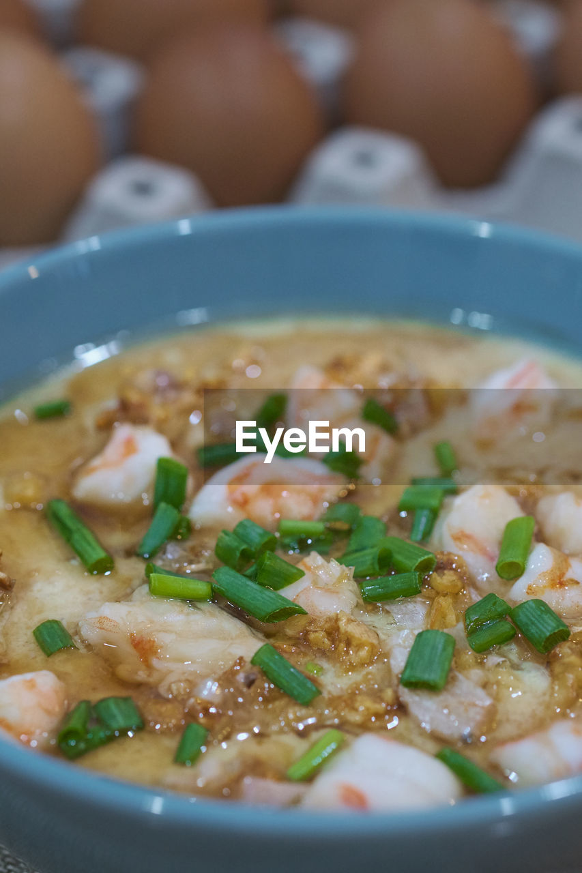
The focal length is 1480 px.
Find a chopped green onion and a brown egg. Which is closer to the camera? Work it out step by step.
Chopped green onion: pixel (254, 596), depth ~ 23.6 cm
Brown egg: pixel (229, 114), depth ~ 39.5 cm
Comparison: 23.6 < 39.5
Closer: chopped green onion
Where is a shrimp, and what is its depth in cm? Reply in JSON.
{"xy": [167, 639], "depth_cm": 23.1}
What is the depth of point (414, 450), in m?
0.282
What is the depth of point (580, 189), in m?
0.393
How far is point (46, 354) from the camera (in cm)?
30.3
